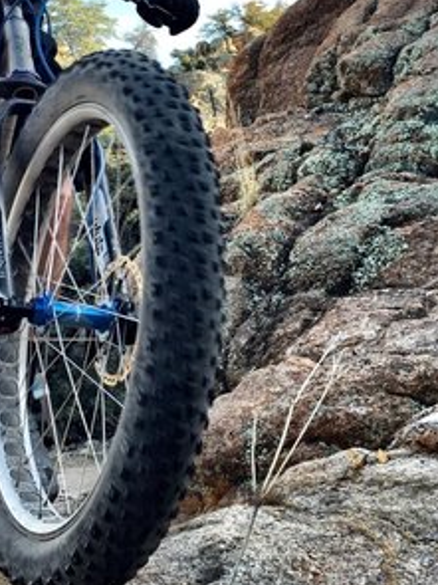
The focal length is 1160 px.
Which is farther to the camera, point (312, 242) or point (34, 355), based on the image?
point (312, 242)

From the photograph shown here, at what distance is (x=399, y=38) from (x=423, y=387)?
5.75 meters

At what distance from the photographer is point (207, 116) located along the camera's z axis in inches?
640

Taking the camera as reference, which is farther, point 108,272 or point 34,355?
point 34,355

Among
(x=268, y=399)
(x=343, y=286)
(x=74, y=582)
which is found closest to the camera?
(x=74, y=582)

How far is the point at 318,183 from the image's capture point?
6.53 meters

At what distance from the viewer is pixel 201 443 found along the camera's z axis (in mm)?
2240

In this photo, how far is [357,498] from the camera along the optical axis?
2.73m

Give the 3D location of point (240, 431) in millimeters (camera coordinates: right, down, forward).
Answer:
(68, 432, 3675)

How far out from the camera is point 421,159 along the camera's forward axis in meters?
6.28

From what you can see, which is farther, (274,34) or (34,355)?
(274,34)

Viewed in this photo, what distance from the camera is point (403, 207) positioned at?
5.40 meters

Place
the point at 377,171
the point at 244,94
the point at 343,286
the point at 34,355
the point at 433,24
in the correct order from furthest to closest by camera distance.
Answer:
the point at 244,94, the point at 433,24, the point at 377,171, the point at 343,286, the point at 34,355

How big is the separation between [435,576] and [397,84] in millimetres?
5889

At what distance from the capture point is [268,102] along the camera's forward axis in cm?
1053

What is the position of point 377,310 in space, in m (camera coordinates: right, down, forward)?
(0.61, 0.07, 4.52)

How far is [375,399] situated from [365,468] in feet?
2.02

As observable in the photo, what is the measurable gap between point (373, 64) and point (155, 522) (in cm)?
674

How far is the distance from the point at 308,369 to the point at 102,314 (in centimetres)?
159

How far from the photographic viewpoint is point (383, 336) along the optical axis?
162 inches

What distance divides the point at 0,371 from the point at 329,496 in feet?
3.12

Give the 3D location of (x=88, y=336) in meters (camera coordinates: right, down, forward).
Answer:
(-0.32, 0.11, 2.89)

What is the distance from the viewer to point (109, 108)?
2546mm
